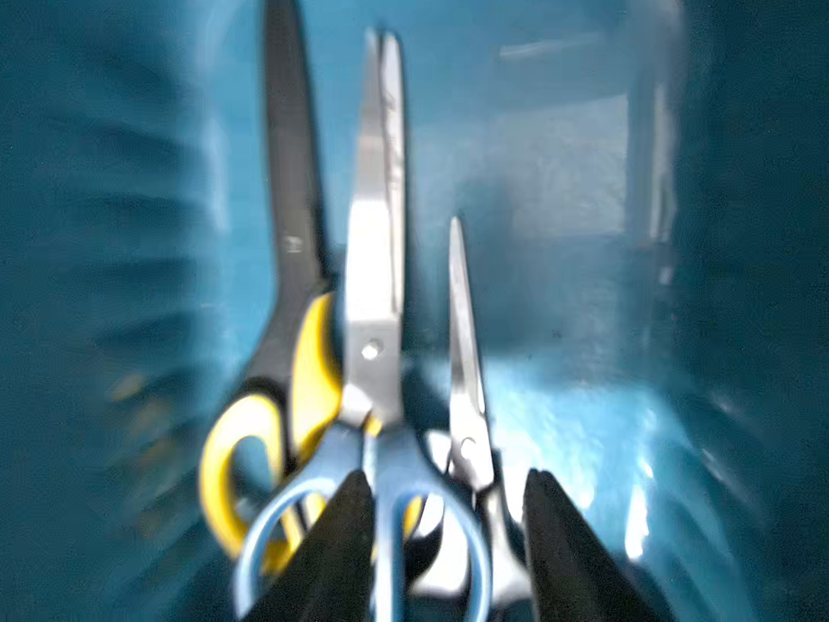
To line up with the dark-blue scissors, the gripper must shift left.
